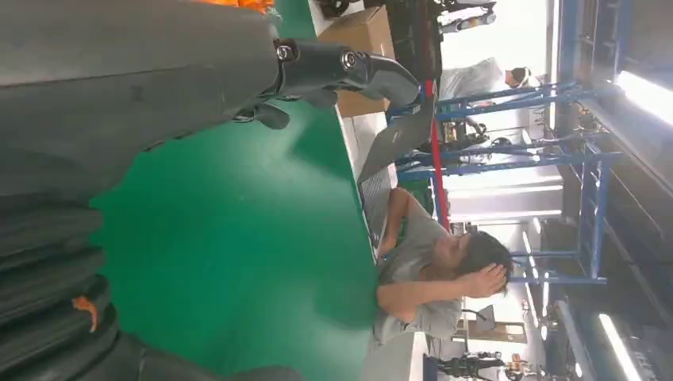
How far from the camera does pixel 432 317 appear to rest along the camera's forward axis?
3.249 feet

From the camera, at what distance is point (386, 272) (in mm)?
1011

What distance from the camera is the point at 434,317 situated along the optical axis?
98.9cm

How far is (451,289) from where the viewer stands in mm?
867

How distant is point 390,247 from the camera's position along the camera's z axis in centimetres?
112.1

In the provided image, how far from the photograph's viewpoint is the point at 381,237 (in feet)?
3.550

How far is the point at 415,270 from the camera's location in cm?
100.7
